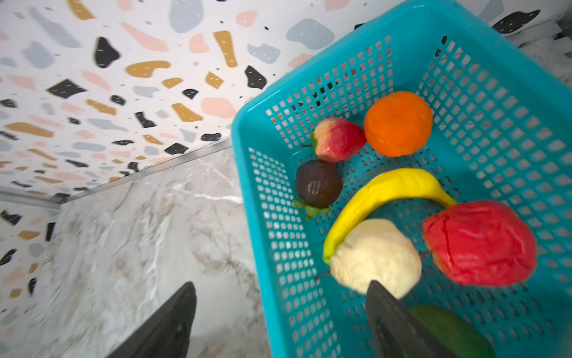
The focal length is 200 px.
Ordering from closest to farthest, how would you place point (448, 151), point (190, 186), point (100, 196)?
1. point (448, 151)
2. point (190, 186)
3. point (100, 196)

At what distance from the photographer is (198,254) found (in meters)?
0.35

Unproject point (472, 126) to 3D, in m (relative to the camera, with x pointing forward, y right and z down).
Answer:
(0.204, 0.194, -0.048)

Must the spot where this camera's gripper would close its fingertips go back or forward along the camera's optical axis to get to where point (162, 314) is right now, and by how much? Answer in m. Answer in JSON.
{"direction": "back", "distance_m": 0.022}

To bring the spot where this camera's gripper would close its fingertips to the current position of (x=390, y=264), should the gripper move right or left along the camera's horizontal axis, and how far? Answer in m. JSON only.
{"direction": "right", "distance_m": 0.098}

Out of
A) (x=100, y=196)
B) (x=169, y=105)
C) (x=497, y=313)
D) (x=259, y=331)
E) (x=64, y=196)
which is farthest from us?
(x=64, y=196)

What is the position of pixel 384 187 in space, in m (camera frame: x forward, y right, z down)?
(0.228, 0.117, 0.012)

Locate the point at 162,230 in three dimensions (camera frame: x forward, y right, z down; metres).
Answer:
(0.407, -0.241, 0.103)

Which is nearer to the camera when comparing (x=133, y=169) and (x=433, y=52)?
(x=433, y=52)

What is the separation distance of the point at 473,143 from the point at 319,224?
0.19m

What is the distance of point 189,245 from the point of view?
36.6cm

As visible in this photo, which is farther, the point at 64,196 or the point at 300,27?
the point at 64,196

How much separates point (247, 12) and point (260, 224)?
228mm

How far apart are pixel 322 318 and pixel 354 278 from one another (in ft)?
0.20

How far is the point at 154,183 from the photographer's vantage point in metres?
0.47

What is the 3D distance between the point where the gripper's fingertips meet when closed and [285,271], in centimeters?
11.5

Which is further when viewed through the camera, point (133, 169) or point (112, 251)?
point (133, 169)

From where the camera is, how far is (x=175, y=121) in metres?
0.39

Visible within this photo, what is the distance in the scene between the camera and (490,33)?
168mm

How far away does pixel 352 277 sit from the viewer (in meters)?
0.20

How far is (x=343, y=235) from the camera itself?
0.763 feet

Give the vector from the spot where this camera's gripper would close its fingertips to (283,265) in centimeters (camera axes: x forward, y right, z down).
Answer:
(11.0, 0.3, 3.4)

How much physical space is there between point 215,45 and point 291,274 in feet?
0.92

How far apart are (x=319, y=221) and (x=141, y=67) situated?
32.5cm

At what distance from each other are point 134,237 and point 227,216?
0.25 m

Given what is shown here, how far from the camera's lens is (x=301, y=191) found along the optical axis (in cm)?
25.5

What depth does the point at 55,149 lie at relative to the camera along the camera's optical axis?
0.43 metres
